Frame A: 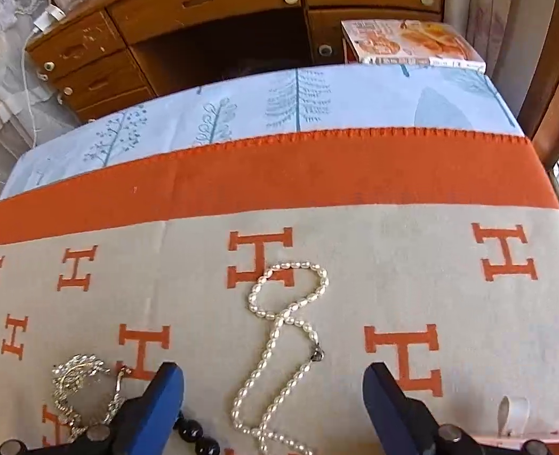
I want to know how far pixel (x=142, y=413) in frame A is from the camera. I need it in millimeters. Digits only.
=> 78
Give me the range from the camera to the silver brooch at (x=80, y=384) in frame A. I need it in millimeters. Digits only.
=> 197
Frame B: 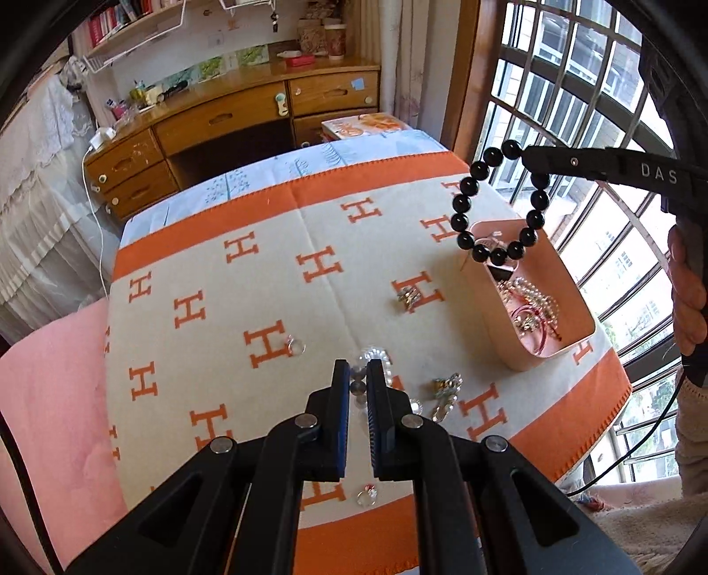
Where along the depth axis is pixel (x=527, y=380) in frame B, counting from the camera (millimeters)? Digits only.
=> 245
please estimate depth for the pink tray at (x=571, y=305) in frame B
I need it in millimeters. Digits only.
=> 260
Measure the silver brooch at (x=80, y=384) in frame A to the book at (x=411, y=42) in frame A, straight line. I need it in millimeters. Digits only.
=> 689
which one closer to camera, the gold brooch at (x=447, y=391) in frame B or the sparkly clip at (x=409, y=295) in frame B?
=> gold brooch
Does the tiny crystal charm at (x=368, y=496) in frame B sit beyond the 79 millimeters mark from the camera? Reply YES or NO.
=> YES
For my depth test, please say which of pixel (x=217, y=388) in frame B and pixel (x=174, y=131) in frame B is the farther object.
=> pixel (x=174, y=131) in frame B
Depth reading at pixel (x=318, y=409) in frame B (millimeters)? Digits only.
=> 86
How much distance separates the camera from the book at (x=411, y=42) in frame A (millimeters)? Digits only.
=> 505
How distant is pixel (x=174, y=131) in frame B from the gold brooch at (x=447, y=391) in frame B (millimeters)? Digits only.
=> 1083
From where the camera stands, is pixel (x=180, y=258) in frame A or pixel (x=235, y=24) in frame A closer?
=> pixel (x=180, y=258) in frame A
